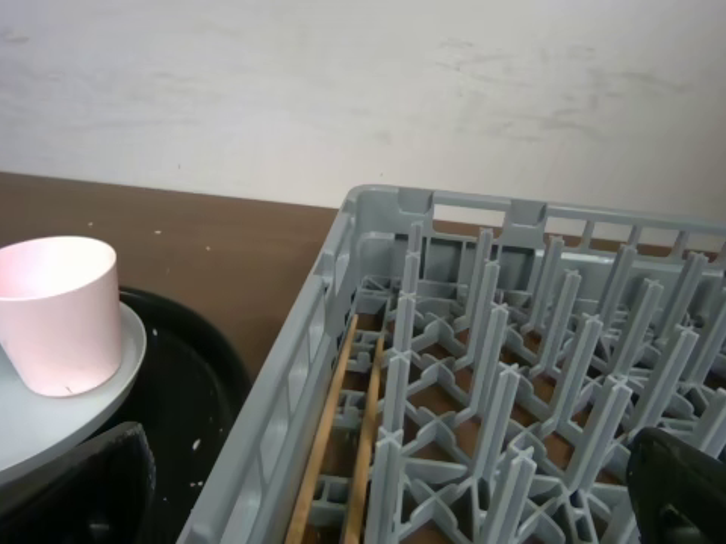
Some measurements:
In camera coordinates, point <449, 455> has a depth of 29 centimeters.
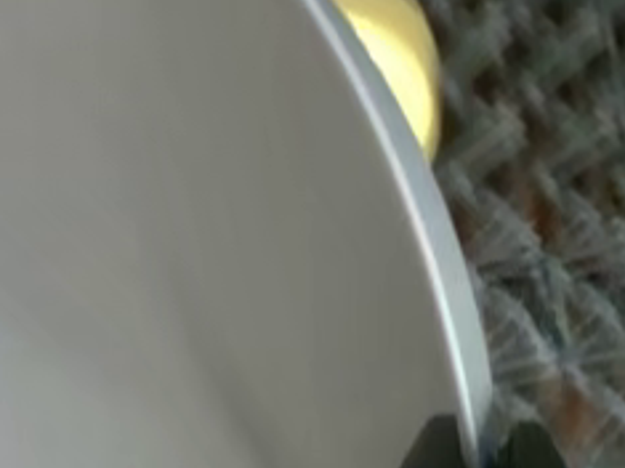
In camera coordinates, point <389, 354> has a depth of 12 centimeters.
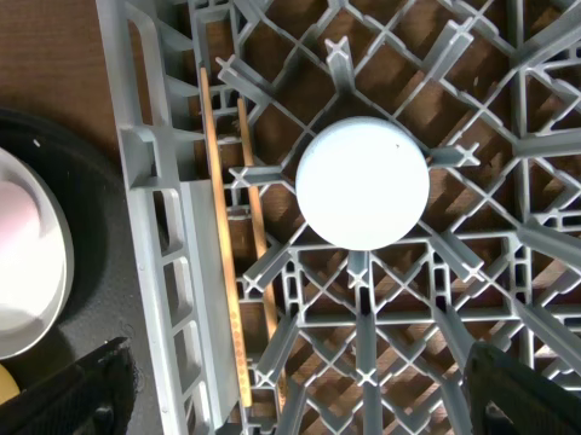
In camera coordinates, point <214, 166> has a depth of 27 centimeters.
